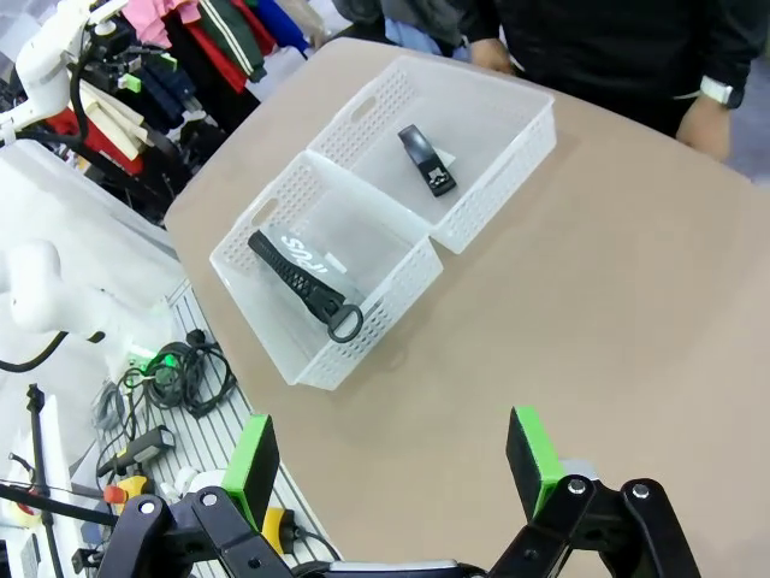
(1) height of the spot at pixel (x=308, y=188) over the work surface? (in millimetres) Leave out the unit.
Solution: 30
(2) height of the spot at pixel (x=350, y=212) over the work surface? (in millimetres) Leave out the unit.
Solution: 0
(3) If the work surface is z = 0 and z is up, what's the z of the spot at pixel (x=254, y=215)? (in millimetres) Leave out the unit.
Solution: 66
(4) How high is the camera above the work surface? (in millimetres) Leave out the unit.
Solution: 406
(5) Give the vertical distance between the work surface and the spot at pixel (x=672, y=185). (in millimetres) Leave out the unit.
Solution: 0
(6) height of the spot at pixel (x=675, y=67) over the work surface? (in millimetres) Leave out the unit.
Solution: 16
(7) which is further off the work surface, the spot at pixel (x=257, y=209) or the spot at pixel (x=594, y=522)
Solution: spot at pixel (x=594, y=522)
